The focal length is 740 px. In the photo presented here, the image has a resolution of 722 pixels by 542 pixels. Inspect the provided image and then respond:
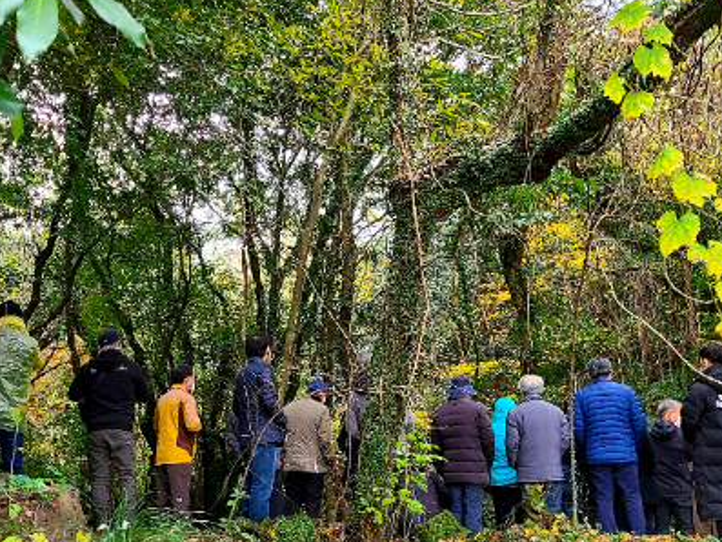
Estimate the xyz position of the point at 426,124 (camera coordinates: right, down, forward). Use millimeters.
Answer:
(584, -1315, 6803)

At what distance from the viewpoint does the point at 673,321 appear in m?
11.4

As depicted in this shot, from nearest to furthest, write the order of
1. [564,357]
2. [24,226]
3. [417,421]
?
[417,421] → [24,226] → [564,357]

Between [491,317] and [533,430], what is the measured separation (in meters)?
4.79

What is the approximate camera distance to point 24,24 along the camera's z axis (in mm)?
1448

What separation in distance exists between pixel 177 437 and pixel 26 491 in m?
1.82

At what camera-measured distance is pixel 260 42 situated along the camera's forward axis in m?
7.36

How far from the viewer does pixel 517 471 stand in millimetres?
7515

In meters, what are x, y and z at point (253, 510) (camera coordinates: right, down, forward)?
(-1.07, 2.38, 7.13)

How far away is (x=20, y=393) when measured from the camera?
6.17 meters

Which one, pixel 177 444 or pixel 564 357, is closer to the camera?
pixel 177 444

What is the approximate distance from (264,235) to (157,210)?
1.59 meters

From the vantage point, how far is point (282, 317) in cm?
1097

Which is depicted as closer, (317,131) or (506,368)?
(317,131)

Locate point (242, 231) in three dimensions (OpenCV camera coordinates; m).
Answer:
(-1.64, -0.53, 10.14)

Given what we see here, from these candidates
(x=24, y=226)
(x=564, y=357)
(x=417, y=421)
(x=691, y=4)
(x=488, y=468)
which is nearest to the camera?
(x=691, y=4)

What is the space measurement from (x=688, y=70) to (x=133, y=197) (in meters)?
7.01

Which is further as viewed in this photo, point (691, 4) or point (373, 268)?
point (373, 268)

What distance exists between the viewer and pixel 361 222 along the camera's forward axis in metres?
7.25

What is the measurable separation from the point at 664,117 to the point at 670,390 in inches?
234

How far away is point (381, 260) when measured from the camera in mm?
7208

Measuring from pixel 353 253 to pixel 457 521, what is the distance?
3146 millimetres

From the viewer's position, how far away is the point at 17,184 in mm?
9872
